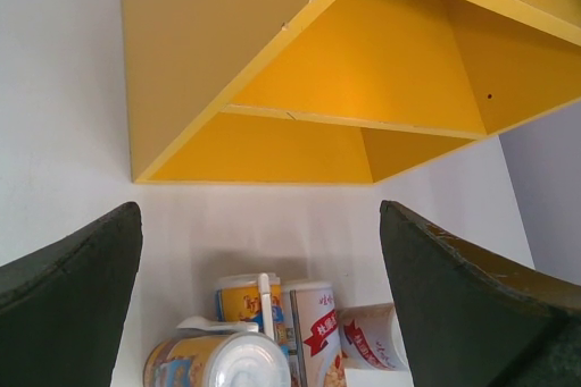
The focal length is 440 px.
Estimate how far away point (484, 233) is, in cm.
74.4
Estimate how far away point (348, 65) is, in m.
0.395
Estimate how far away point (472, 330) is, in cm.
8.1
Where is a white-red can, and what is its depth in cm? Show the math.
Pixel: (309, 308)
Edges: (289, 349), (340, 343)
Size in the image = √((340 − 289)² + (349 − 343)²) = 51 px
True size ≈ 5.2 cm
Depth = focal length × true size ÷ size in the image = 440 × 5.2 ÷ 51 = 44.9 cm
